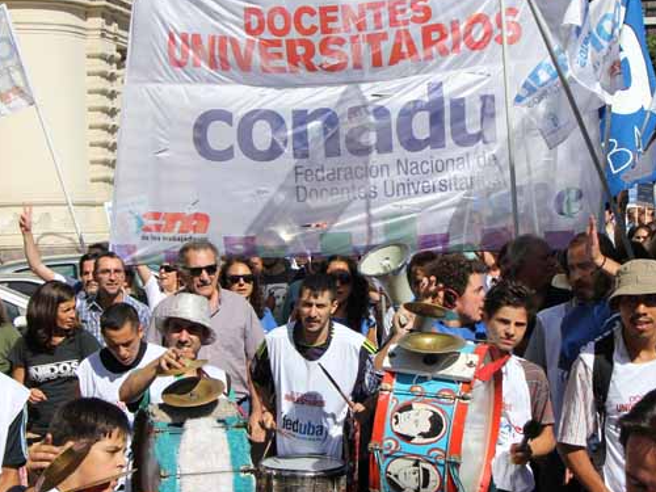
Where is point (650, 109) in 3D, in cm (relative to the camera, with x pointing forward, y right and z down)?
(1462, 343, -145)

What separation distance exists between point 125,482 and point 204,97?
3542 millimetres

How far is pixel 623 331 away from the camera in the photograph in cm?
480

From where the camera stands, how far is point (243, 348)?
7.24m

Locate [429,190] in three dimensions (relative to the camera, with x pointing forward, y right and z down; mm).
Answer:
(7946, 588, -319)

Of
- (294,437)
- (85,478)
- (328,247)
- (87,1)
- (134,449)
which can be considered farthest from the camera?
(87,1)

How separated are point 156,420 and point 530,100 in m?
3.83

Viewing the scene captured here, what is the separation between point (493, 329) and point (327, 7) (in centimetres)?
314

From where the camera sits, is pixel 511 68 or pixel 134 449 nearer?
pixel 134 449

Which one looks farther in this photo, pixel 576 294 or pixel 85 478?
pixel 576 294

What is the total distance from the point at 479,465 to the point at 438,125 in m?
3.36

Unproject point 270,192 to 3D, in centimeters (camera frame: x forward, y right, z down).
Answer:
(799, -33, -31)

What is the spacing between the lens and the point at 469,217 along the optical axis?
26.1ft

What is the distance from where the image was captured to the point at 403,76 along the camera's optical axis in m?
8.02

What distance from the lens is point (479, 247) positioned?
7.98 meters

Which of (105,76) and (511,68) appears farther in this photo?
(105,76)

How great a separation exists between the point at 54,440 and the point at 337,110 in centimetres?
421

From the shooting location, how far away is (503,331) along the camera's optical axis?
5.39 m

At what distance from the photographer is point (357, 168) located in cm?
801

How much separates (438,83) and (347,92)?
0.54 metres

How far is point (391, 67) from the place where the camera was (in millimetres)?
8026

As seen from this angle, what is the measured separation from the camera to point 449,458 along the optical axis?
15.9 feet

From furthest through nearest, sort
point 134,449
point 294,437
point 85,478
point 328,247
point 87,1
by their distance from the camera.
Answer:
point 87,1 > point 328,247 > point 294,437 > point 134,449 > point 85,478
